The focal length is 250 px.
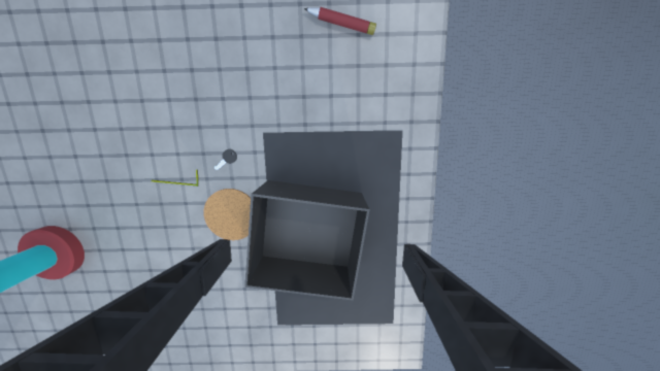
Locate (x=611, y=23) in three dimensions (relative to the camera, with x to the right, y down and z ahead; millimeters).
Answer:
(1217, -703, 1067)

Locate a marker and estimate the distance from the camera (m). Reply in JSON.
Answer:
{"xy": [342, 20], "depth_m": 0.329}

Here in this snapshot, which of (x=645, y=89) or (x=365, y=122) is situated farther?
(x=645, y=89)

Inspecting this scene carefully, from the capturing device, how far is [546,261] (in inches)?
52.10

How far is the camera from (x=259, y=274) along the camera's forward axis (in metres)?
0.37

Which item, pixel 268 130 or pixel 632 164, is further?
pixel 632 164

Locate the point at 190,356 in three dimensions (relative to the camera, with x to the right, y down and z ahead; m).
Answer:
(-0.267, 0.326, 0.471)

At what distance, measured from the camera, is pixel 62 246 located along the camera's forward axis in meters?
0.40

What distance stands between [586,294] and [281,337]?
1.79m

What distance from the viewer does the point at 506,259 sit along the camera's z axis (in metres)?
1.32

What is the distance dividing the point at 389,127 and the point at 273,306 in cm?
36.9

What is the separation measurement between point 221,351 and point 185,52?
520mm

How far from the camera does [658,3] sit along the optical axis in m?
1.05

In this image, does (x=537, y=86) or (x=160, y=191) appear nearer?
(x=160, y=191)

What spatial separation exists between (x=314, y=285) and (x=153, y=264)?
0.957 feet

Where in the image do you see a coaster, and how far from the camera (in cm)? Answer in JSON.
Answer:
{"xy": [228, 213], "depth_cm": 40.2}

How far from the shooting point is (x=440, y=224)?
127.7 centimetres

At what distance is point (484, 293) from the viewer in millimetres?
1368

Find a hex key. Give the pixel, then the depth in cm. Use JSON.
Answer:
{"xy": [179, 182], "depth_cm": 39.2}

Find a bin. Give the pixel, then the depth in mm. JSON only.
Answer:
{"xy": [305, 239], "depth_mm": 412}

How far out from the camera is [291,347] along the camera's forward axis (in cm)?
46.6
